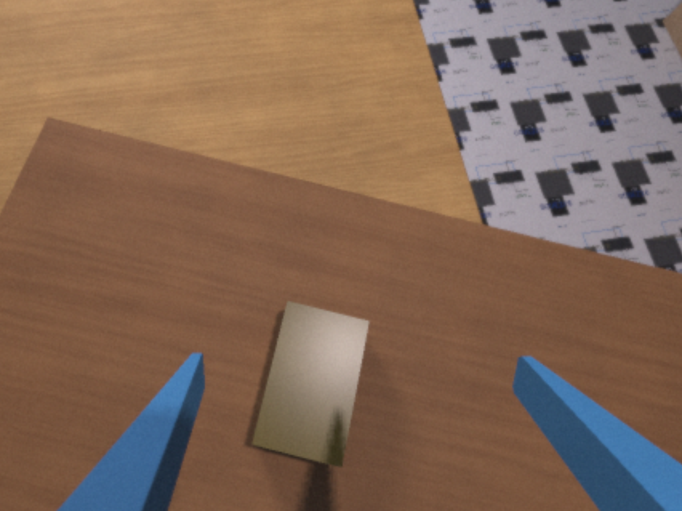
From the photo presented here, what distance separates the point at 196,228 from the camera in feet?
1.122

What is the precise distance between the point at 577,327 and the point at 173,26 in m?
0.436

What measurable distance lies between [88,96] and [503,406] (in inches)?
16.58

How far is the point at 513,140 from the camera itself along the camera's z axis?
4.597 ft

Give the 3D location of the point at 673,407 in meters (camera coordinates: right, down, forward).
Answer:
(0.245, 0.114, 0.361)

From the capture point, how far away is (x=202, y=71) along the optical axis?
1.270ft

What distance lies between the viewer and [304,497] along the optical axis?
0.977ft

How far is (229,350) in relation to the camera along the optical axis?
0.318 meters

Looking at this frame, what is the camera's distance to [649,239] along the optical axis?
1.365 m

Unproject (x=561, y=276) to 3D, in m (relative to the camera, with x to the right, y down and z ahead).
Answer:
(0.175, 0.017, 0.380)

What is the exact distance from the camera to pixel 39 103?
353 millimetres

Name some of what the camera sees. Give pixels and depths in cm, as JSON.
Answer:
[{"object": "block", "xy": [312, 385], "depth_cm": 29.1}]

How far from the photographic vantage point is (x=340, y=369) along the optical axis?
0.297 metres
